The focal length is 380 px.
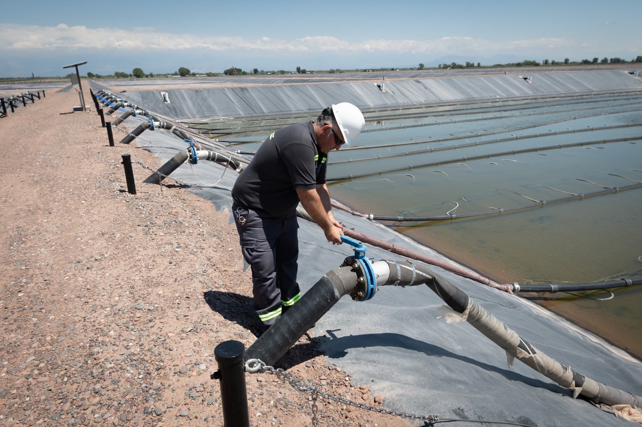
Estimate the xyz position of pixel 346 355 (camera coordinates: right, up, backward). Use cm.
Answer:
(21, -117, -311)

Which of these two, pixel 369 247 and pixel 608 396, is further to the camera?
pixel 369 247

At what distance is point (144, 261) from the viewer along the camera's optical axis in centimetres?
418

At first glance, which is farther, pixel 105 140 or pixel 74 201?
pixel 105 140

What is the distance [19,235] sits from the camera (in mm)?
4863

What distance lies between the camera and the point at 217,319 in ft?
10.8

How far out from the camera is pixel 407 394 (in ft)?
8.93

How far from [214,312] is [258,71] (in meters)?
81.8

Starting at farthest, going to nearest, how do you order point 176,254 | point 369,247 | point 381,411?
point 369,247
point 176,254
point 381,411

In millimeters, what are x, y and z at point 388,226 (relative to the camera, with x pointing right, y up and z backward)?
(1523, -298, -8461)

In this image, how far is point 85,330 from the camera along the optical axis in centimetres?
303

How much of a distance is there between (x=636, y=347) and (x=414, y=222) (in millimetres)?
4530

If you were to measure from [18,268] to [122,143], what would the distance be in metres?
6.96

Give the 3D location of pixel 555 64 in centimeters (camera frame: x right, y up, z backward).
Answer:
(4111, 2610, -6606)

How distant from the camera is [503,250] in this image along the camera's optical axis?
745cm

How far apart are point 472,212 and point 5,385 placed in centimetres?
893

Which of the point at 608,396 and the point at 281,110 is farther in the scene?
the point at 281,110

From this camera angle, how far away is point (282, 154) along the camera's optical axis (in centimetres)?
274

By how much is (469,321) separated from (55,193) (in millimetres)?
6698

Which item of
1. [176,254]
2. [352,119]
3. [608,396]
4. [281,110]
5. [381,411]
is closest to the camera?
[381,411]

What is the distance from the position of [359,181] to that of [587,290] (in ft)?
21.7

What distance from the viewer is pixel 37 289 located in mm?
3637

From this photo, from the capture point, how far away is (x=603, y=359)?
443 cm
